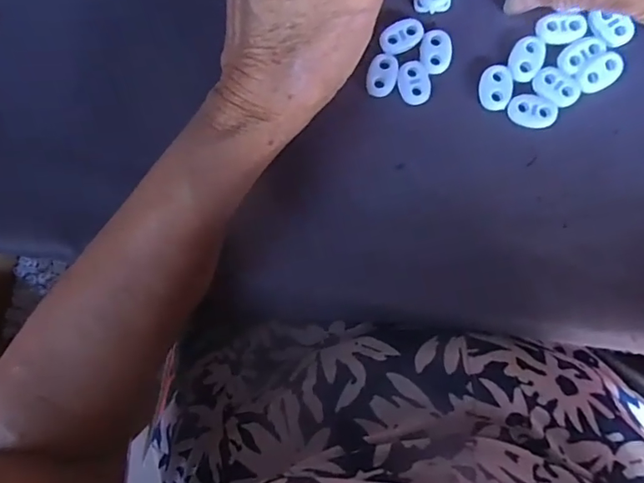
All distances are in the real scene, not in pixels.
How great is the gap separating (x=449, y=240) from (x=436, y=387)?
75mm

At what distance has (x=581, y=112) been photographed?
266 millimetres

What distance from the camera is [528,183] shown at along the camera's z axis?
266 millimetres

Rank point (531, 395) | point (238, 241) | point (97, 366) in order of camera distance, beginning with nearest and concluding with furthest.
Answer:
point (97, 366)
point (531, 395)
point (238, 241)

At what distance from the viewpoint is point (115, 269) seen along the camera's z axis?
21.7 centimetres

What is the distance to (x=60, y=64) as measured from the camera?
0.308 metres

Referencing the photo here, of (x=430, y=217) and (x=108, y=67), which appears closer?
(x=430, y=217)

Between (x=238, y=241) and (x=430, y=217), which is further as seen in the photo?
(x=238, y=241)

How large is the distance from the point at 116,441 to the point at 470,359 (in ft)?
0.632

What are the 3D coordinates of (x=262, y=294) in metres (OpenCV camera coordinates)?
(-0.040, 0.034, 0.315)

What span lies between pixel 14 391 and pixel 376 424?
179mm

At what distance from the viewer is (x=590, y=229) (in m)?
0.268

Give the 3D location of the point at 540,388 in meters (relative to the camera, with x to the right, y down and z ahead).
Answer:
(0.105, 0.072, 0.264)

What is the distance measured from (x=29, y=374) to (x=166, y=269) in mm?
89

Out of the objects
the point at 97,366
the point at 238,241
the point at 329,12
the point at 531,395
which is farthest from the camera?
the point at 238,241

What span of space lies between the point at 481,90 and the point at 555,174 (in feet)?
0.183

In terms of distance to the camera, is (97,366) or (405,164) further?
(405,164)

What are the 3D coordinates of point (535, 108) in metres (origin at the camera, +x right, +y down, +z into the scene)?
(0.104, -0.067, 0.264)

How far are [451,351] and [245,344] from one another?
0.126m

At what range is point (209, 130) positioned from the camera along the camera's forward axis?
212 millimetres

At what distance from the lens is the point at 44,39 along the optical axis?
0.300m

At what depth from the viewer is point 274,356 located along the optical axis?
311 millimetres

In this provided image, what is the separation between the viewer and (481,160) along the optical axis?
0.267 metres
